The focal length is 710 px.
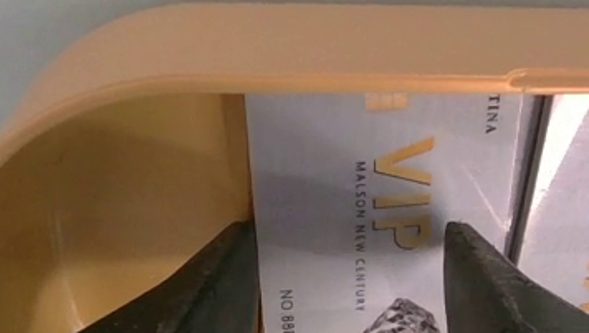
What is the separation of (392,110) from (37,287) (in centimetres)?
7.9

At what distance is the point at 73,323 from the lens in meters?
0.16

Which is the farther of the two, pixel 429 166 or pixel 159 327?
pixel 429 166

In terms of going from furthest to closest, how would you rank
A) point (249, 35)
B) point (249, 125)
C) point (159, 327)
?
point (249, 125), point (249, 35), point (159, 327)

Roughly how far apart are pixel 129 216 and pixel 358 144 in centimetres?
5.0

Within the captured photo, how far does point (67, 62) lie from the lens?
0.381 ft

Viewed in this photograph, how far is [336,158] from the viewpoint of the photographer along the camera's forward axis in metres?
0.14

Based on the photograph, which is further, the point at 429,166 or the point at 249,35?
the point at 429,166

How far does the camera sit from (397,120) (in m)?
0.14

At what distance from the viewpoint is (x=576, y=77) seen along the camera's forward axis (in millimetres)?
100

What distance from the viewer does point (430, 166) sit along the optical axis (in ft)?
0.47

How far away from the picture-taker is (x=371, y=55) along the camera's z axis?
0.340 feet

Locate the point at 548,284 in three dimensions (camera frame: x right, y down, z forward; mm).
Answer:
(57, 27, 157)

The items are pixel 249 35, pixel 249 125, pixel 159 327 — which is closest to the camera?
pixel 159 327

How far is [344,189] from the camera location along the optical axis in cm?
14.4

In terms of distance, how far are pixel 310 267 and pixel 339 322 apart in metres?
0.02

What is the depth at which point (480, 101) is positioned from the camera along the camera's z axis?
0.14 m

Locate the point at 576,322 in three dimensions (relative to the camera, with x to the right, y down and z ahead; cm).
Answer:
(3.6, 2.0, 8.7)

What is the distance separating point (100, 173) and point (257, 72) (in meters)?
0.06

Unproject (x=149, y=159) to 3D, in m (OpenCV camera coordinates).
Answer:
(-0.028, -0.001, 0.145)

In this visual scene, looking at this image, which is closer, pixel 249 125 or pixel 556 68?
pixel 556 68

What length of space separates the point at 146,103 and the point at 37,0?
2.6 cm

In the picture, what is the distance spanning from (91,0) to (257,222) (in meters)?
0.05
